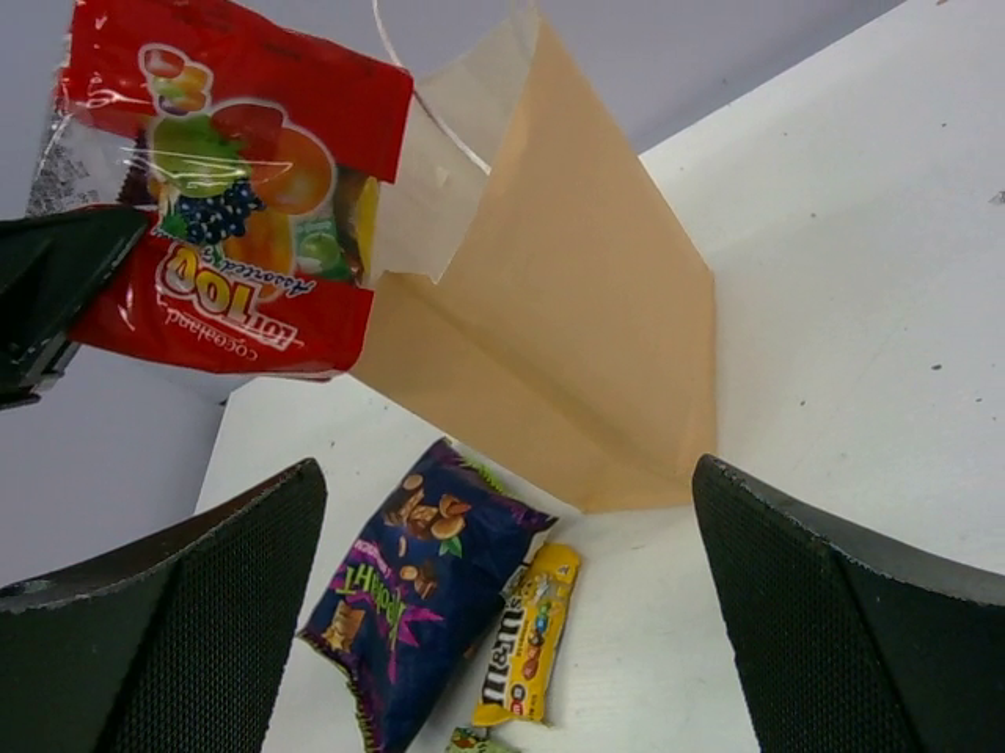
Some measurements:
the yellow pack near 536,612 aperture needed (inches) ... 1.8
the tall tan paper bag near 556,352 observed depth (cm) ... 32.0
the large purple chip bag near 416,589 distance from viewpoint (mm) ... 462
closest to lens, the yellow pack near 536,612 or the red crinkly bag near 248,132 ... red crinkly bag
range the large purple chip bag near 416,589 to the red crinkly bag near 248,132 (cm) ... 33.3
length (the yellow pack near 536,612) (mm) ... 126
